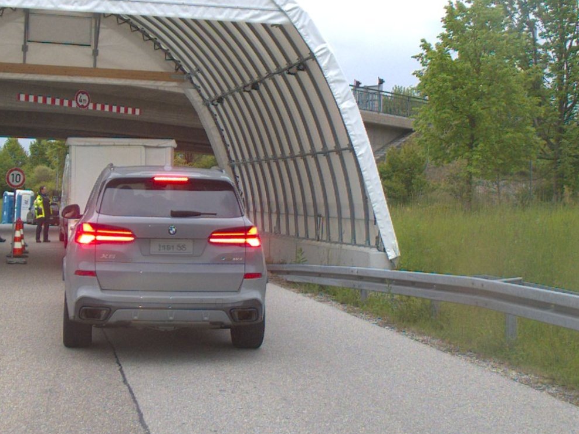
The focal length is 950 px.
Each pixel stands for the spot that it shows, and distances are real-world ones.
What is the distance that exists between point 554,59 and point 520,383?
91.2 feet

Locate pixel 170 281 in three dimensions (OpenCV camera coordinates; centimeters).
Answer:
(-107, 55, 846)

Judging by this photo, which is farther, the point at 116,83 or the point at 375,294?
the point at 116,83

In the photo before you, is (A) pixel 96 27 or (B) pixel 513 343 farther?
(A) pixel 96 27

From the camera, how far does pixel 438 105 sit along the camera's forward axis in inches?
1056

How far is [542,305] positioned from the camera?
9171 millimetres

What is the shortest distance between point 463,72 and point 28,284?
15.8 metres

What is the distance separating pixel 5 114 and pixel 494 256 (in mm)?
32288

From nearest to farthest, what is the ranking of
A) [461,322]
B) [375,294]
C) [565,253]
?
[461,322] < [565,253] < [375,294]

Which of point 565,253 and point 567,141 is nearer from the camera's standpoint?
point 565,253

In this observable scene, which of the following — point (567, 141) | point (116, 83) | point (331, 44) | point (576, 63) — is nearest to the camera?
point (331, 44)

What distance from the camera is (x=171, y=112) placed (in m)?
41.9

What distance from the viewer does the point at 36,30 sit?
25.0 meters

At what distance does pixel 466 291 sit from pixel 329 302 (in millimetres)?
3631

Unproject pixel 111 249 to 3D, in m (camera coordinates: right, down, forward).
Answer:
(-1.60, 0.28, 8.42)

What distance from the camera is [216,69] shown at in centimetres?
2359

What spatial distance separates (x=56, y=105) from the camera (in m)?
37.6

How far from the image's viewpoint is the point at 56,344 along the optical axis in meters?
9.24

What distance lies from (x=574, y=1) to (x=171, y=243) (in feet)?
82.3

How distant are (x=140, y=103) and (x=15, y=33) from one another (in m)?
15.7

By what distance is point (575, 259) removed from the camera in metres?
13.1

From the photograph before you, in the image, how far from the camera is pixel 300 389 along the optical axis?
24.8 ft

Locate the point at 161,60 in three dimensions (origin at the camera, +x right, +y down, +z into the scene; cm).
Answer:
(-355, -416, 2610)
